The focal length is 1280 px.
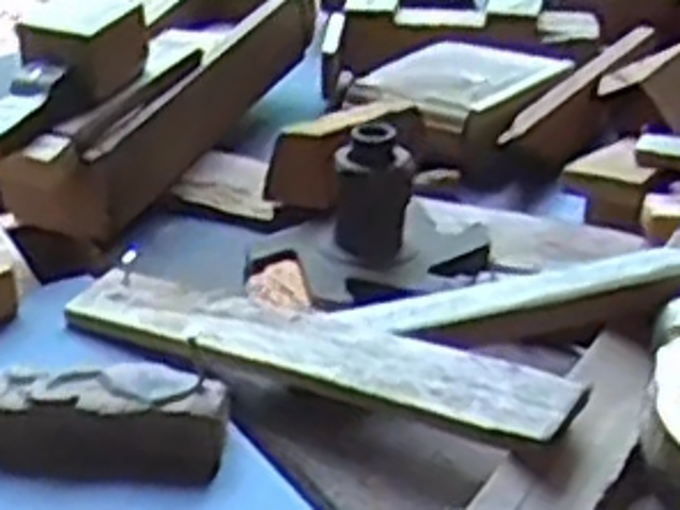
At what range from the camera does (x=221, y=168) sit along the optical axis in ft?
2.261

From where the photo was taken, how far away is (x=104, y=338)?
541 mm

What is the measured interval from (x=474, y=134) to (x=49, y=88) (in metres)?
0.227

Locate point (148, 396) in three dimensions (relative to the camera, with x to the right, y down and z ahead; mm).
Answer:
(-70, 52, 463)

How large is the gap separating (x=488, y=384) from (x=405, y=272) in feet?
0.379

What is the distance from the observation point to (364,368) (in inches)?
19.28

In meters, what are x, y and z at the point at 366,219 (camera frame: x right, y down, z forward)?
(0.012, -0.016, 0.584)

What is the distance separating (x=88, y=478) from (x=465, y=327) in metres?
0.165

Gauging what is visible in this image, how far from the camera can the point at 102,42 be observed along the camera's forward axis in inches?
25.65

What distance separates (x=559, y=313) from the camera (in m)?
0.519

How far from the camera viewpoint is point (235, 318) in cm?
52.6

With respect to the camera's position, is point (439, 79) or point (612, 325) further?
point (439, 79)

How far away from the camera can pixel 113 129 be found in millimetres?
641

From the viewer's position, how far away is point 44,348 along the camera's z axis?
1.787 ft

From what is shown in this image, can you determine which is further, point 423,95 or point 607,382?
point 423,95

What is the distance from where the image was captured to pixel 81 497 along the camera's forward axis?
0.451m

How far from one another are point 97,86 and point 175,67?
6.2 centimetres

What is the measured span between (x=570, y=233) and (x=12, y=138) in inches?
10.59

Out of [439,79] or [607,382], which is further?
[439,79]

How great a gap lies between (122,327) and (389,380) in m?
0.123

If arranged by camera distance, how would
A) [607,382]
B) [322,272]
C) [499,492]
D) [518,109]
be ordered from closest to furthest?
[499,492]
[607,382]
[322,272]
[518,109]

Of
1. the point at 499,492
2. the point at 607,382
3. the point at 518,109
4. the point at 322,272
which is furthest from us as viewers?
the point at 518,109

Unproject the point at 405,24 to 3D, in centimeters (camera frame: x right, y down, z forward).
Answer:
(4.1, -14.6, 81.7)
